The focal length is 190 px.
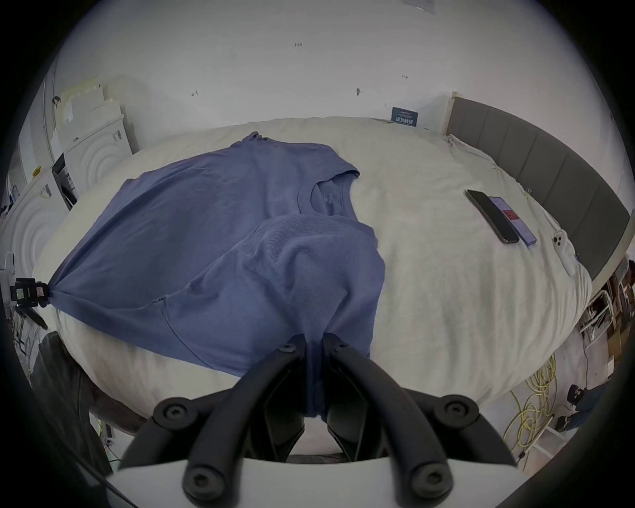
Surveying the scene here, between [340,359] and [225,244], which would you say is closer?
[340,359]

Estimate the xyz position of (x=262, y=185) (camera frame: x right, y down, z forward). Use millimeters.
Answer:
(-91, -114, 287)

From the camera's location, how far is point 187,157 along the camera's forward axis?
0.434 meters

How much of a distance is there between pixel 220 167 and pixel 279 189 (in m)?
0.176

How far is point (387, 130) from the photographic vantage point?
2.100ft

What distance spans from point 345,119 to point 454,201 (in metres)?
0.770

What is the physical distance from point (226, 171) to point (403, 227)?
1.098ft

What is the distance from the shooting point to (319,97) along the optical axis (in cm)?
82.3

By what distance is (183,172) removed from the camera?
0.316 m

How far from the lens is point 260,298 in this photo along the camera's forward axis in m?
0.142

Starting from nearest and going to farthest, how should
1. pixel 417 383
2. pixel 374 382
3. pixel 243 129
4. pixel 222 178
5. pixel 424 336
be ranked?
pixel 374 382 → pixel 417 383 → pixel 424 336 → pixel 222 178 → pixel 243 129

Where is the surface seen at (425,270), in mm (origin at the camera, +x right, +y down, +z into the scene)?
(128, 19, 201)

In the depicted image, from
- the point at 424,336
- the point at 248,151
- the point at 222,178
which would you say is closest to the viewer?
the point at 424,336

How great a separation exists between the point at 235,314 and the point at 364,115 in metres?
1.208

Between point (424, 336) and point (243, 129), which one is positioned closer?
point (424, 336)

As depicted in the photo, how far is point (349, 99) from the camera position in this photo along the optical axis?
0.829 m

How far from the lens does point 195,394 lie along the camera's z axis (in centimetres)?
11.2

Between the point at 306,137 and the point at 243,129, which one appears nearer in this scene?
the point at 306,137

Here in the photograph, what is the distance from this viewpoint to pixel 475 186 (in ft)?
1.193

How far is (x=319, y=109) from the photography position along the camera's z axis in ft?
2.877

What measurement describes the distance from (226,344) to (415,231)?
261 mm

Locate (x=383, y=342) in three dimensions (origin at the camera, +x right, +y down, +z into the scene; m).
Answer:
(0.059, 0.079, 0.151)

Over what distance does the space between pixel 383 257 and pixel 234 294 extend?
0.164m
